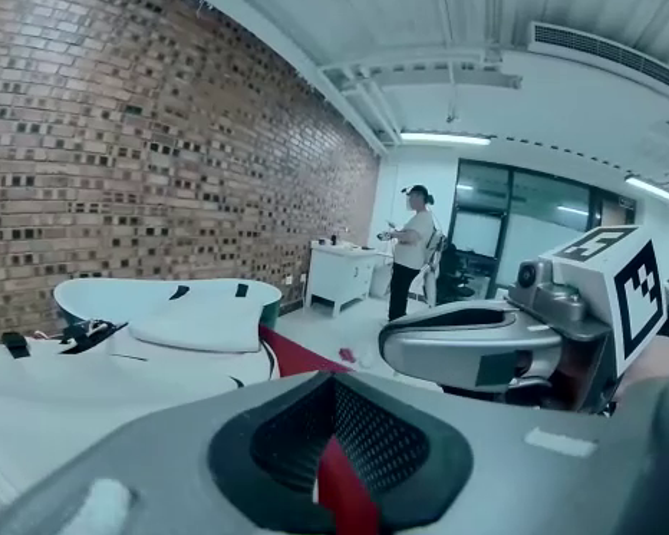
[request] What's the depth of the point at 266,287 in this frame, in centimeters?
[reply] Around 145.8 cm.
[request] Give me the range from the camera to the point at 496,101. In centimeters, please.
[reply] Around 169.4 cm.
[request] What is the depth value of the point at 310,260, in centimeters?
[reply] Around 236.3 cm.
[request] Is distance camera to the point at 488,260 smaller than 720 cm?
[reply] Yes.
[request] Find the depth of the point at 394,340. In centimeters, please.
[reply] Around 12.3 cm.
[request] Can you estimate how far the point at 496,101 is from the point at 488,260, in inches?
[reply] Around 92.9 in.
